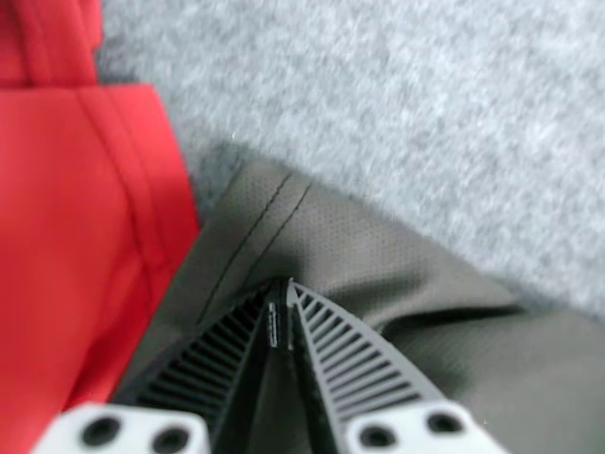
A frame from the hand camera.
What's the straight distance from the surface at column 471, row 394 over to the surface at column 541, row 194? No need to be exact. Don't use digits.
Eight centimetres.
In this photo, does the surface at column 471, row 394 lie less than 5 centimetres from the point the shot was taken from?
No.
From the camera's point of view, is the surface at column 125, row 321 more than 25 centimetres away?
No.
